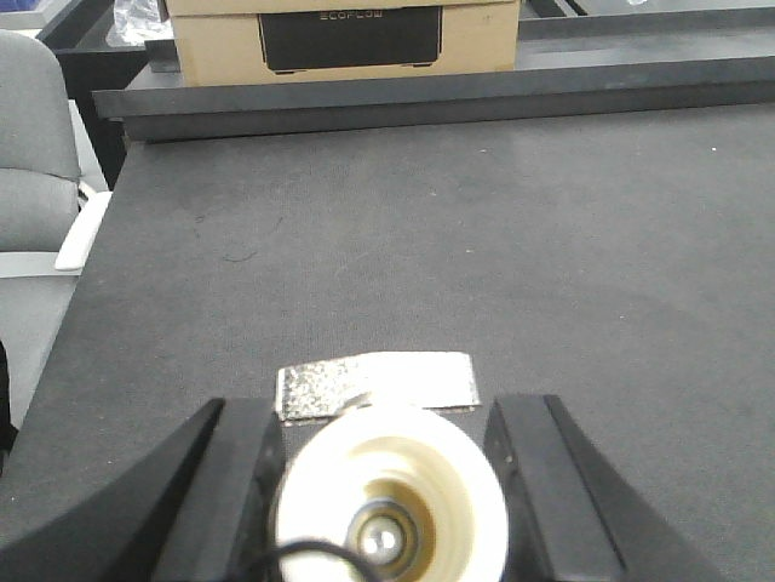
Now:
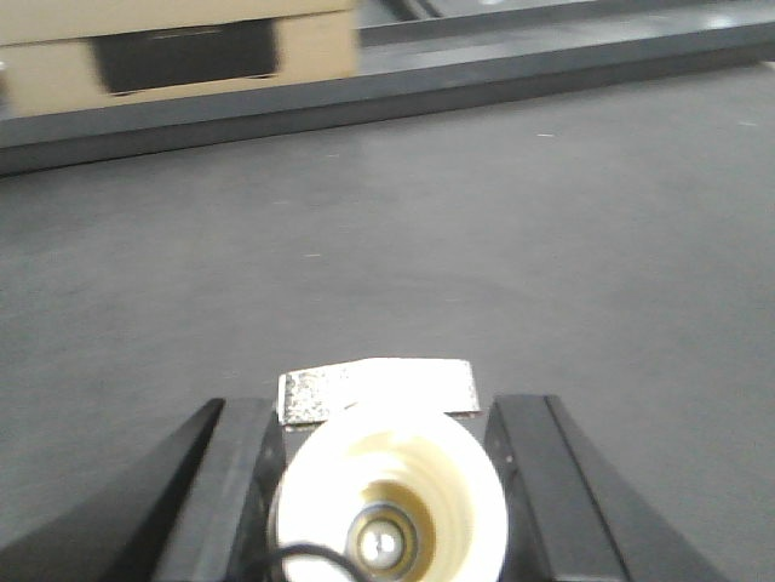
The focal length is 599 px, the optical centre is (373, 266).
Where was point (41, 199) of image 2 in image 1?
[202, 168]
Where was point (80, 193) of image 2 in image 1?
[238, 166]
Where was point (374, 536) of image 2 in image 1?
moved
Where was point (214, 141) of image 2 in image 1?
[364, 126]
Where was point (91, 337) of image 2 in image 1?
[254, 307]
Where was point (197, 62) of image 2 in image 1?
[361, 46]
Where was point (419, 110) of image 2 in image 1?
[573, 111]
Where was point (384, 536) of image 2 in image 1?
moved
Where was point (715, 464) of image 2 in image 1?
out of view
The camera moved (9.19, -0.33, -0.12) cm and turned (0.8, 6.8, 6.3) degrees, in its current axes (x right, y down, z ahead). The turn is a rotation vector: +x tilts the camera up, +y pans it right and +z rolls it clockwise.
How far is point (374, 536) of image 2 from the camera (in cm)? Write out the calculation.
Same point in image 1: it moved, so can't triangulate
Estimated depth ≈ 10.5 cm
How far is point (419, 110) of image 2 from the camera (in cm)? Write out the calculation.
Same point in image 1: (573, 111)
Lens distortion: small
Corrected for the turn = (573, 111) rotated by (-0.8, -6.8, -6.3) degrees = (479, 108)
Shift in x = 479 − 419 = 60 px
Pixels from centre = 479 − 373 = 106 px
Depth = (focal length × move right − pixels from centre × move ahead) / shift = (599 × 9.19 − 106 × (-0.12)) / 60 = (5504.81 − (-12.72)) / 60 = 5517.53 / 60 = 92.0 cm
